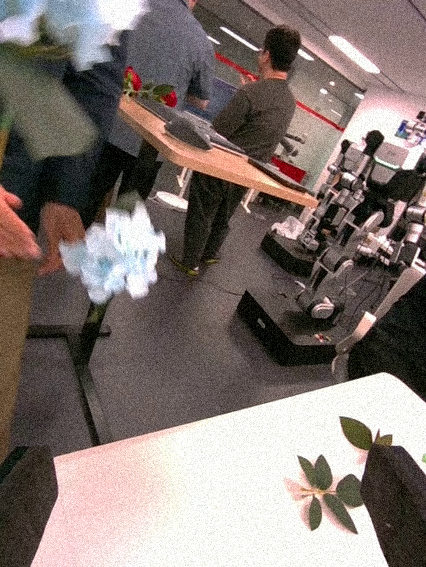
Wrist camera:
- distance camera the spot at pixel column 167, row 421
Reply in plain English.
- It's about 1.47 m away.
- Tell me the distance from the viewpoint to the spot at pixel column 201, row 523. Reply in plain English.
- It's about 0.41 m away.
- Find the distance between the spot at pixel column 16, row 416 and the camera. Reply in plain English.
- The spot at pixel column 16, row 416 sits about 1.22 m away.
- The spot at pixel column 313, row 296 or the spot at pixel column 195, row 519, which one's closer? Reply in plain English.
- The spot at pixel column 195, row 519 is nearer.
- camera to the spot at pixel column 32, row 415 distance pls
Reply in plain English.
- Somewhere near 1.26 m.
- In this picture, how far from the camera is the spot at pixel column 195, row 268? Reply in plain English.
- It's roughly 2.77 m from the lens.
